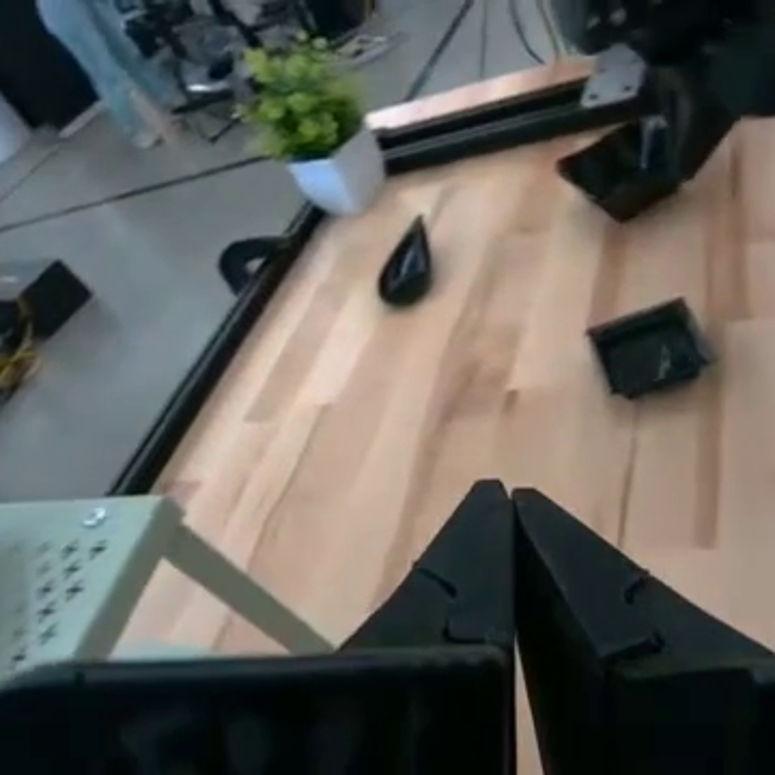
Not the length, the width: how wide is the square plate?
A: 1.0 inches
B: 2.3 inches
-> B
What is the depth value of the square plate?
A: 8.2 inches
B: 16.1 inches
C: 4.2 inches
-> B
